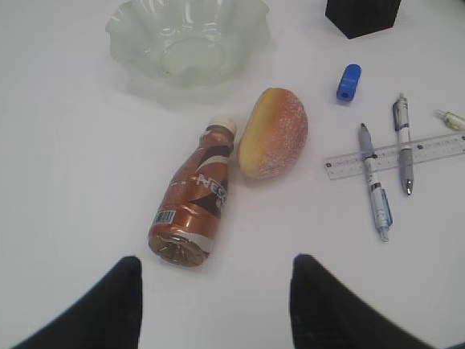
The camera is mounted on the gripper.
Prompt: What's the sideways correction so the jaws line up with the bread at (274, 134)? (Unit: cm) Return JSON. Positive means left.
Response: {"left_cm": -6.0}

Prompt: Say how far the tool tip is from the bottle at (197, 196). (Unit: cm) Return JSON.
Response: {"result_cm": 23.0}

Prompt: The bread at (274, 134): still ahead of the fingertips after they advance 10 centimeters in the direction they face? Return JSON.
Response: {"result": true}

